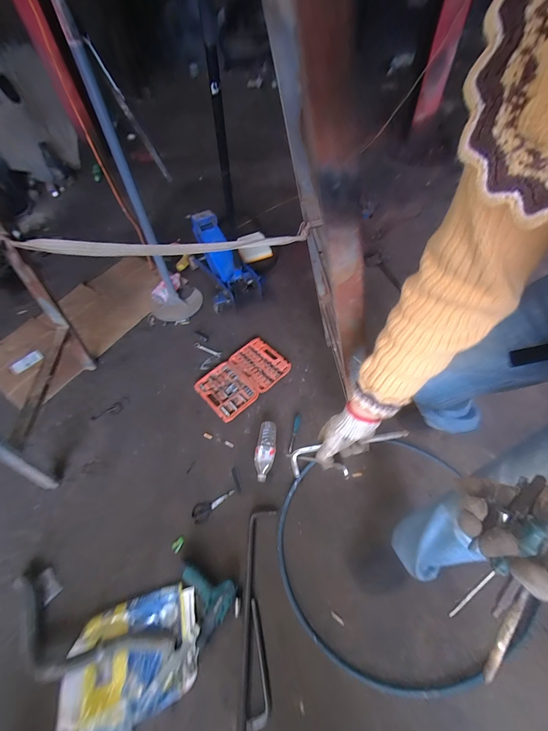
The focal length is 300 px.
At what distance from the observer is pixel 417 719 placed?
0.760m

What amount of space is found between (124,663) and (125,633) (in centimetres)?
6.3

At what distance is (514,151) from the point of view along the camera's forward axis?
7.48 inches

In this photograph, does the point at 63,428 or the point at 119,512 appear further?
the point at 63,428

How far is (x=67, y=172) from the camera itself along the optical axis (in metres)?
1.898

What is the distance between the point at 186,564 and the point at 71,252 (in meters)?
0.973

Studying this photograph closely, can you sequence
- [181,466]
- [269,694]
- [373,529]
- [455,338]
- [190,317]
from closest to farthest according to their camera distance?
[455,338], [269,694], [373,529], [181,466], [190,317]

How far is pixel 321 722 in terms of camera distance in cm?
76.5

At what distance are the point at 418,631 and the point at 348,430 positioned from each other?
0.775 meters

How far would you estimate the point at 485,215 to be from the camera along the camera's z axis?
0.263 metres

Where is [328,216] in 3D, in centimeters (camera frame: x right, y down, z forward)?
(7.1, -19.5, 39.0)

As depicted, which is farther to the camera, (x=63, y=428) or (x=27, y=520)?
(x=63, y=428)

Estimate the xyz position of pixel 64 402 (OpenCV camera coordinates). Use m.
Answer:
(-0.873, 0.154, 1.246)

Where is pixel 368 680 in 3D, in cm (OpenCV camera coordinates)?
(25.0, 83.2, 79.0)

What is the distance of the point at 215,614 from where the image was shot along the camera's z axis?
2.816ft

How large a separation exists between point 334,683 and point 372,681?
0.342ft

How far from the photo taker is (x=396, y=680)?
78.4cm

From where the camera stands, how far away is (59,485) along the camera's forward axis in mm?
1074

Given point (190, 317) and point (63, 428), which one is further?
point (190, 317)

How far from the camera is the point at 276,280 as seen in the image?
5.384 feet

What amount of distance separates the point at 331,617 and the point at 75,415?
3.830 ft

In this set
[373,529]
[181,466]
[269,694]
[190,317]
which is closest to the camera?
[269,694]

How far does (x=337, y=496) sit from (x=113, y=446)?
0.879m
